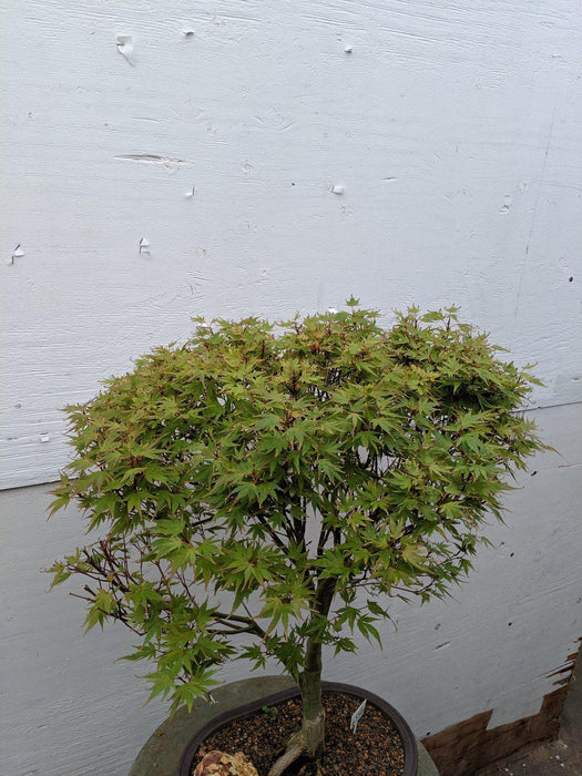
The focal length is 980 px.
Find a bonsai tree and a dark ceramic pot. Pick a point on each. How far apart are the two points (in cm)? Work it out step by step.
Bonsai tree: pixel (287, 488), depth ≈ 102.1 cm
Dark ceramic pot: pixel (289, 695), depth ≈ 127.4 cm
Offset in the image plane ≈ 29.5 cm
Depth offset = 127.4 - 102.1 = 25.3 cm
Total distance = sqrt(offset in the image plane^2 + depth offset^2) = sqrt(29.5^2 + 25.3^2) = 38.9 cm
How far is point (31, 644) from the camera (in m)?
1.360
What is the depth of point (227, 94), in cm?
127.3
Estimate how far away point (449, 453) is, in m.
1.046
